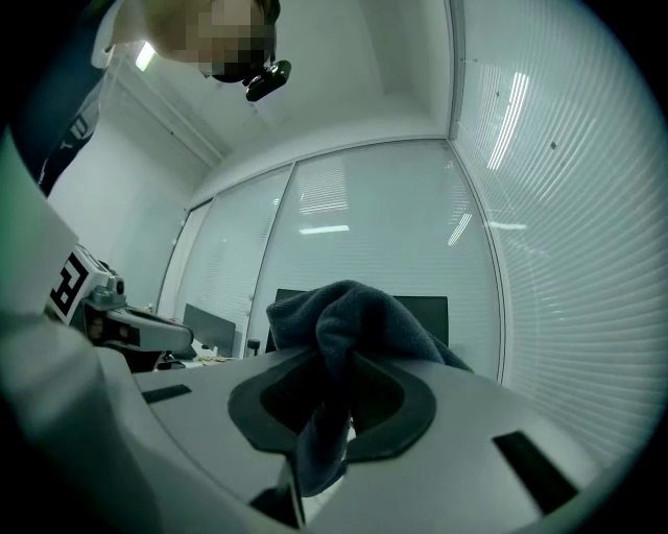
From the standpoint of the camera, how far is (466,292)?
0.551 m

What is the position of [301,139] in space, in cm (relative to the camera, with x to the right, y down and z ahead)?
(-37.6, -136.1, 141.8)

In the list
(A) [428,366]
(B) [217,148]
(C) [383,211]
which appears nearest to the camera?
(A) [428,366]

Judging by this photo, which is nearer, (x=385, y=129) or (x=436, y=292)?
(x=436, y=292)

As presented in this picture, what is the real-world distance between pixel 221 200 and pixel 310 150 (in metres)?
1.248

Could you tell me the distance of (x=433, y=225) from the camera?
2.277ft

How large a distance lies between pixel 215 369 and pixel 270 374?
0.025 metres

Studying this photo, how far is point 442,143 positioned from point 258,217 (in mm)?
1533

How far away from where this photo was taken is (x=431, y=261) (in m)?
0.646

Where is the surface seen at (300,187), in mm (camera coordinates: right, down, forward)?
(-275, -598, 1124)

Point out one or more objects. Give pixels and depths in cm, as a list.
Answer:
- cloth [349, 312]: 8.6 cm

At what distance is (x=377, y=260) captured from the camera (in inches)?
28.88

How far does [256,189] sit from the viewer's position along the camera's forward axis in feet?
4.476

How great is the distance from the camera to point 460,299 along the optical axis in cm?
55.1

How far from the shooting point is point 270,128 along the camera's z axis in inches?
74.70

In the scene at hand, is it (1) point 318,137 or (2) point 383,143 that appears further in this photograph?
(1) point 318,137

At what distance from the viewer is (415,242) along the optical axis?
0.699 metres

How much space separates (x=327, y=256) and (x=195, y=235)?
1.910 metres
